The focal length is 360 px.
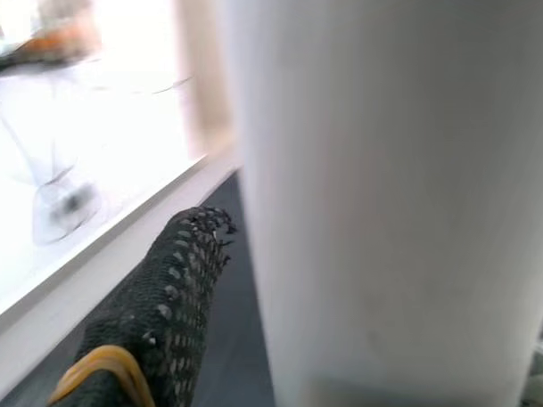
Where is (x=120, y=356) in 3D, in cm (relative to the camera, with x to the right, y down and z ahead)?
(-2.8, 2.9, 6.7)

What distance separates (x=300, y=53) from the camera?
59 mm

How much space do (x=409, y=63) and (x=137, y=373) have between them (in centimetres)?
6.8

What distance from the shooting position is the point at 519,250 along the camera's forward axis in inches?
1.78

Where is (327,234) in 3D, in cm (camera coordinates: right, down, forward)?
(0.8, 0.4, 4.9)

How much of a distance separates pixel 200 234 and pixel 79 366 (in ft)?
0.112

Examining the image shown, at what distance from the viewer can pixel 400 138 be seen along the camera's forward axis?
0.041 metres

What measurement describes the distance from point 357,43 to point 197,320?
0.178 ft

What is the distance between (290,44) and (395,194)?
3.2 centimetres

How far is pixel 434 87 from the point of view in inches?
1.51

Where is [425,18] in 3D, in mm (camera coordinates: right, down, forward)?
(16, -19, 37)

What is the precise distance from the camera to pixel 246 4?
6.1 cm

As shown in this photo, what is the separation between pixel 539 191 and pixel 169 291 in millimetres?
59

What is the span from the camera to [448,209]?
1.72 inches

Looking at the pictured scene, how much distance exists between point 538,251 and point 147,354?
0.067 metres

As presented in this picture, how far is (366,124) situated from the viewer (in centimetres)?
4.2

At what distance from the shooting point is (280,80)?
6.2 cm

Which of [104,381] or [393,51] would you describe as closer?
[393,51]

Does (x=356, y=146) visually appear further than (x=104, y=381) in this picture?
No

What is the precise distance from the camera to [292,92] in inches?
2.43
